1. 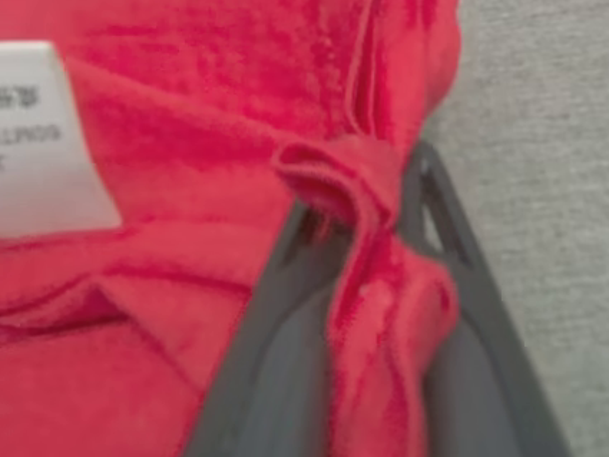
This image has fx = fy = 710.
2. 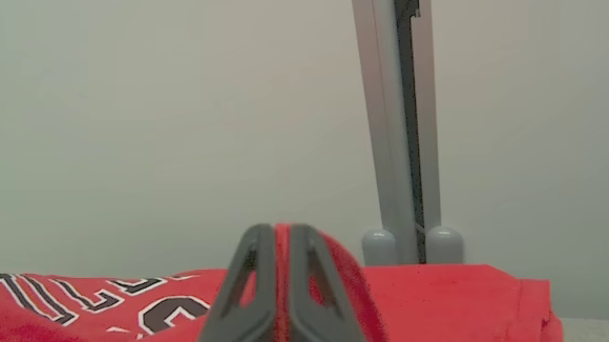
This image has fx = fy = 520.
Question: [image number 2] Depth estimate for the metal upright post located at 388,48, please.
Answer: 50.1 cm.

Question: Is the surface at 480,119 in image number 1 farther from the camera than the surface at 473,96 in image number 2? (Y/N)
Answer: N.

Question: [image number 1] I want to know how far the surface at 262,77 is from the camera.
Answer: 12.2 cm.

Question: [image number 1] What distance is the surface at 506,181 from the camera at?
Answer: 13.8 cm.

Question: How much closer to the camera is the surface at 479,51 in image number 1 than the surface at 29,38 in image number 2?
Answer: 44.8 cm.

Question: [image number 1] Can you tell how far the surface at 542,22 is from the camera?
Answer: 15.8 cm.

